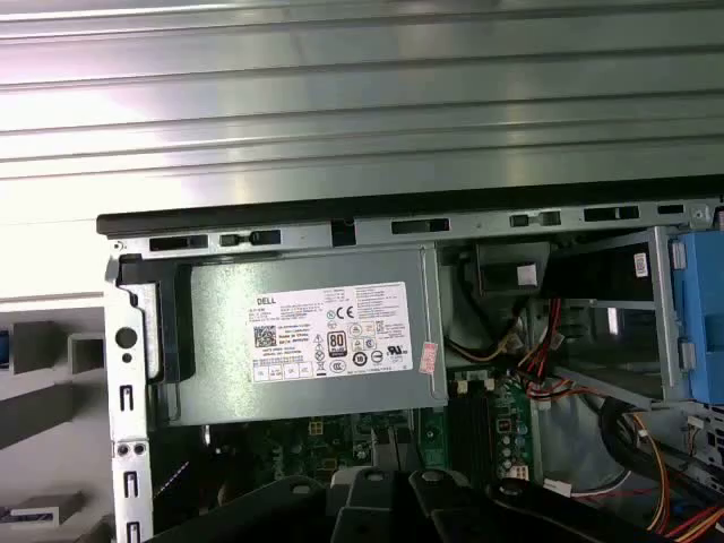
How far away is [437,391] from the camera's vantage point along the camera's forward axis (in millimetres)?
215

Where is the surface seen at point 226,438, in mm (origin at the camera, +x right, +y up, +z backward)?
(-98, -117, -324)

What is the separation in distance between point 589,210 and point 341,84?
250 millimetres

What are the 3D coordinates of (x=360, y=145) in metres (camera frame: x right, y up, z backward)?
(-0.001, 0.112, -0.379)

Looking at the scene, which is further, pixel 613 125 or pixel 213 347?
pixel 613 125

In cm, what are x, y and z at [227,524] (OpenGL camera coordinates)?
(-2.7, -5.0, -9.0)

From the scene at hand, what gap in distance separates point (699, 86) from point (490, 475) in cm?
38.1

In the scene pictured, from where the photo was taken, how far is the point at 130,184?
0.374 metres

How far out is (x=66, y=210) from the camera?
1.221 feet

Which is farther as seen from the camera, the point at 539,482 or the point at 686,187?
the point at 539,482

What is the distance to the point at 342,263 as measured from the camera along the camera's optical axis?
216 millimetres

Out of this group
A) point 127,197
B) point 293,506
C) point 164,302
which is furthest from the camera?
point 127,197

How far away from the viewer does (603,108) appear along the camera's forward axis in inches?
15.20

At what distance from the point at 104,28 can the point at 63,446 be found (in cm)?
35.2

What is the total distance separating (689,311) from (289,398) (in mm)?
197

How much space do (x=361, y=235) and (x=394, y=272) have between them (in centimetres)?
2.5

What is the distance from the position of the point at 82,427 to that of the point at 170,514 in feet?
0.640

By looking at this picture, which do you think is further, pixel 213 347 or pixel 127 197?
pixel 127 197

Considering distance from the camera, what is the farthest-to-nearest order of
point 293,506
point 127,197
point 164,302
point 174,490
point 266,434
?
point 127,197 > point 266,434 > point 174,490 > point 164,302 > point 293,506

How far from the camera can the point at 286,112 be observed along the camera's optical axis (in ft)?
1.243

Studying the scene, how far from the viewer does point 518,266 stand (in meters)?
0.222

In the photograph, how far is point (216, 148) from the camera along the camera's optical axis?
1.236ft

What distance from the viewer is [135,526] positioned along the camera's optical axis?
0.195 metres
